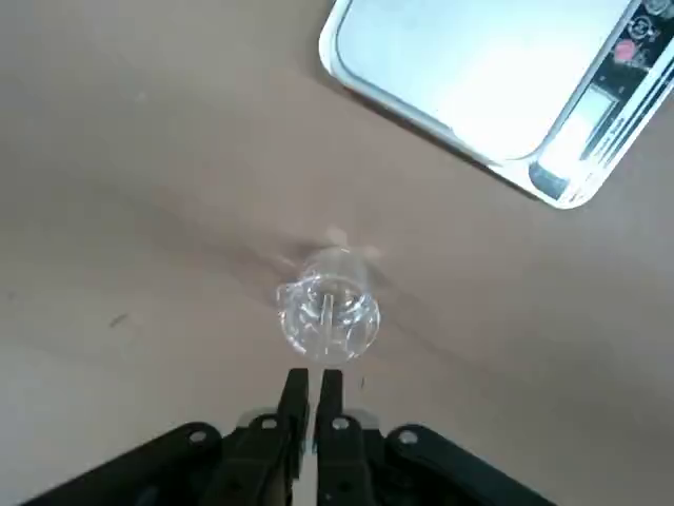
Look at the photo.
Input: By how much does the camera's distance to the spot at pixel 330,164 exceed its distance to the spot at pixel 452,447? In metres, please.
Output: My estimate is 0.188 meters.
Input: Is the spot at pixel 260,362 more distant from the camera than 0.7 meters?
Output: No.
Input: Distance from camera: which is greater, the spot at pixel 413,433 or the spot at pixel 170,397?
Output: My answer is the spot at pixel 170,397.
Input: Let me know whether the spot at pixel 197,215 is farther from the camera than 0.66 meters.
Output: No.
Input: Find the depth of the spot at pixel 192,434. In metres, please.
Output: The depth is 0.102 meters.
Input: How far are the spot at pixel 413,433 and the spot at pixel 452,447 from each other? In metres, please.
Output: ~0.010 meters
